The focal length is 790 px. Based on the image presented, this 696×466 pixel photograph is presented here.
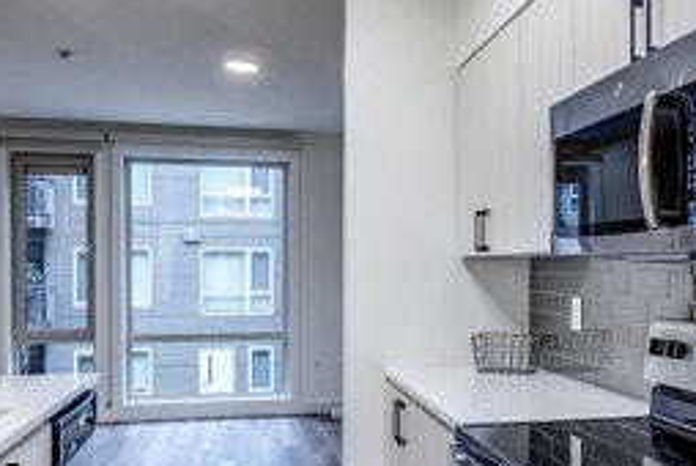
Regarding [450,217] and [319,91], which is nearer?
[450,217]

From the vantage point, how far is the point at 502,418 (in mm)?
1954

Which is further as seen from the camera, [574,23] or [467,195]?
[467,195]

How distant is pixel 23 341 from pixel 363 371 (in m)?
4.56

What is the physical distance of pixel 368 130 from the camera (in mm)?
3001

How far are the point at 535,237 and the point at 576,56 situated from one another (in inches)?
20.8

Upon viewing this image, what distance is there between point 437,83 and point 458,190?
16.9 inches

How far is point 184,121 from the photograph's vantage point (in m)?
6.54

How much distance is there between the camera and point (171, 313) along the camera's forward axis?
6.82 metres

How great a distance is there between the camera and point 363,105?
9.85ft

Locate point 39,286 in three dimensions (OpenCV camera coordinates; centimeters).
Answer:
(-249, 45, 667)

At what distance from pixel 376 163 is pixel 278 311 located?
13.5 ft

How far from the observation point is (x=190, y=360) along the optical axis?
22.4 feet

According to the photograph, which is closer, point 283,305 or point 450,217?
point 450,217

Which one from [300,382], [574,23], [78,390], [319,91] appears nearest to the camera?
[574,23]

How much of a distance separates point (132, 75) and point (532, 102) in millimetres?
3399

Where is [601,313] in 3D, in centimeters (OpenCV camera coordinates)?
(81, 26, 244)

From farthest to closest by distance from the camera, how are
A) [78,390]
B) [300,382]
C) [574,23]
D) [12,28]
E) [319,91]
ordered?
[300,382], [319,91], [12,28], [78,390], [574,23]

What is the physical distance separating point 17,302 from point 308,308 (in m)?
2.33

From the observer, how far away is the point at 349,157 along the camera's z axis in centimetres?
298

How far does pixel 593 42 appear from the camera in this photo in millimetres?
1882

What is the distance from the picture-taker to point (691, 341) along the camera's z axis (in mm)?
1770

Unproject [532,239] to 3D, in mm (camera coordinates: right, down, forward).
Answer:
(542, 22, 2252)
